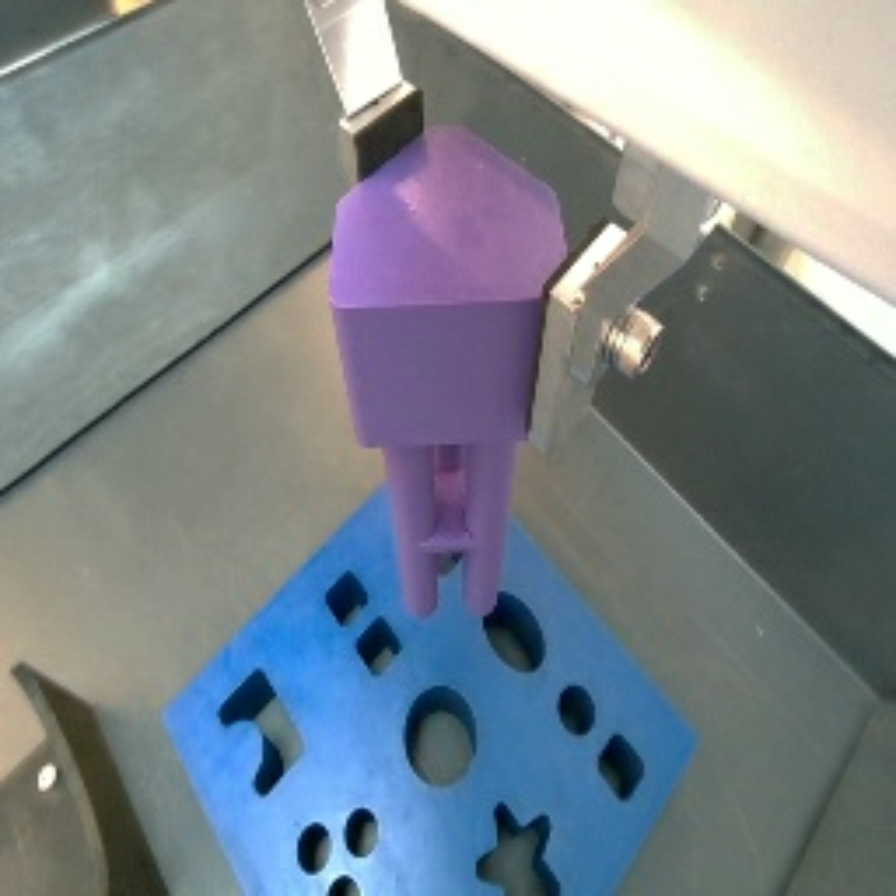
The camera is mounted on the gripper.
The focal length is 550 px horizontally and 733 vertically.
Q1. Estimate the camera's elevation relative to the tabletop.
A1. 38.8 cm.

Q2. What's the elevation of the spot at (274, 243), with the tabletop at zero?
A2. 2.0 cm.

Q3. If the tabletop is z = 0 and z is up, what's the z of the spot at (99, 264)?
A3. 6.4 cm.

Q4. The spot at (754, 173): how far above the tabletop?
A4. 34.8 cm.

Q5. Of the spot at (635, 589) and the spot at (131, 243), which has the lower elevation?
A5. The spot at (635, 589).

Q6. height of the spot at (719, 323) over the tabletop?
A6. 12.8 cm.

